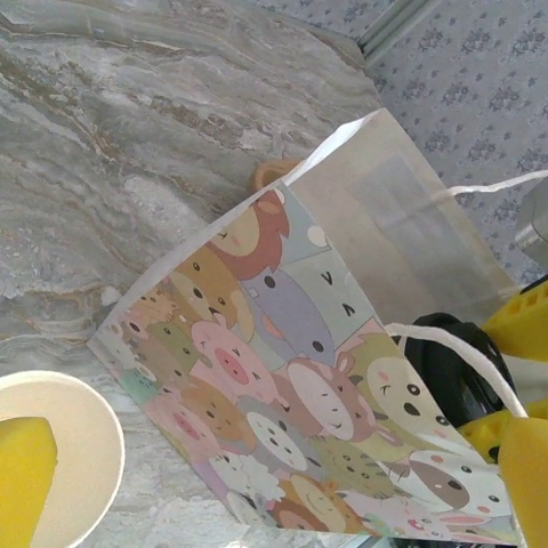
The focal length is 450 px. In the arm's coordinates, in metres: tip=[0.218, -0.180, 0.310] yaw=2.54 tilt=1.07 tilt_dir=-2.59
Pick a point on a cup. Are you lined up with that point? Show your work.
Cup: pixel (71, 440)
Spot straight below the gripper: (24, 486)
Offset right in the picture: about 0.005 m
Offset up in the picture: about 0.023 m
Picture right, in the arm's axes = (cos(yaw), sin(yaw)) = (cos(2.54), sin(2.54)) = (-0.824, 0.566)
Picture up, in the arm's axes = (-sin(yaw), cos(yaw)) = (-0.566, -0.824)
Move = offset right * picture right + offset up * picture up = 0.005 * (-0.824, 0.566) + 0.023 * (-0.566, -0.824) = (-0.017, -0.016) m
Target = tip + move = (0.218, -0.180) + (-0.017, -0.016) = (0.201, -0.196) m
Distance to move = sqrt((-0.017)^2 + (-0.016)^2) = 0.023 m
Lined up (within 0.02 m)? 0.023 >= 0.02, so no
